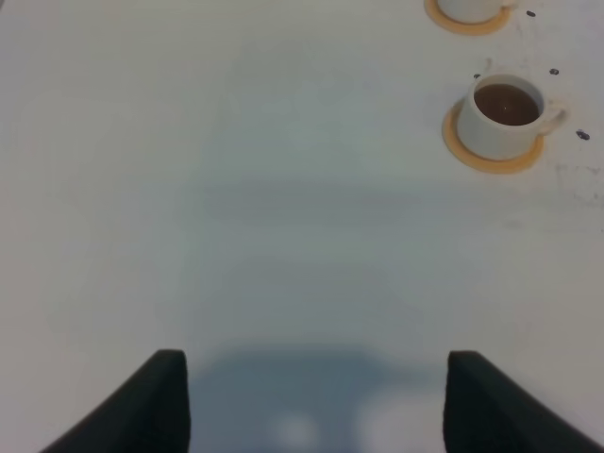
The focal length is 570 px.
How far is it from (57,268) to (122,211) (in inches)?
2.08

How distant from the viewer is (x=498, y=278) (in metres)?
0.35

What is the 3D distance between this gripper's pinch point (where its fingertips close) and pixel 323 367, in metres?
0.20

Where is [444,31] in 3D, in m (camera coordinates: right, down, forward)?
(0.113, -0.164, 0.478)

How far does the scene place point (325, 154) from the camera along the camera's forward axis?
406 millimetres

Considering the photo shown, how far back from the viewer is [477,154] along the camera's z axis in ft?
1.31

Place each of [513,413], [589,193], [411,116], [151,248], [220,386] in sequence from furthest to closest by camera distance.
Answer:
[411,116] → [589,193] → [151,248] → [220,386] → [513,413]

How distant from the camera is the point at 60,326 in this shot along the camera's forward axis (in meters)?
0.33

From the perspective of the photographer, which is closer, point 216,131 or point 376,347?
point 376,347

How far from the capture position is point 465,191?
391mm

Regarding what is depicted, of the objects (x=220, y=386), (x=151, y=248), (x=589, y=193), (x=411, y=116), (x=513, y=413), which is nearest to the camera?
(x=513, y=413)

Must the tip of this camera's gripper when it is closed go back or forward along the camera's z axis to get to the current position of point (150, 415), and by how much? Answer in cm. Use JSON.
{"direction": "back", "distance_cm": 2.8}

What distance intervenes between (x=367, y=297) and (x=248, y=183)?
11.5 centimetres

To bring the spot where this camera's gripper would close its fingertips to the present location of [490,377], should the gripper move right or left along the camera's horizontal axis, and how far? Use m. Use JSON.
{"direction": "right", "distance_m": 0.030}

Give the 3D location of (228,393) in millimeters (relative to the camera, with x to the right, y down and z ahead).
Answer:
(-43, 89, 313)

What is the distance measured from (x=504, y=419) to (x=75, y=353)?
284 mm

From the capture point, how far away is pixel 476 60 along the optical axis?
0.46m

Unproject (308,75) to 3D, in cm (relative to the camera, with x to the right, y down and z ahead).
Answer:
(0.0, -12.0, 44.8)

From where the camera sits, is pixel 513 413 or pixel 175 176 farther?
pixel 175 176

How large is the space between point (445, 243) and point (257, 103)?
175 millimetres

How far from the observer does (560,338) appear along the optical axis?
33.4cm

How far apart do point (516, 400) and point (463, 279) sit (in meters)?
0.26

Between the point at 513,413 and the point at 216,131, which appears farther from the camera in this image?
the point at 216,131

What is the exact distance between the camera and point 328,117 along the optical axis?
42.5 cm

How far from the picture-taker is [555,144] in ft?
1.36

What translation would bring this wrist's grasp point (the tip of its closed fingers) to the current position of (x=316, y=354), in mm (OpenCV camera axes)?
(2, 41, 202)

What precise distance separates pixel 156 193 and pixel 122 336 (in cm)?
10.1
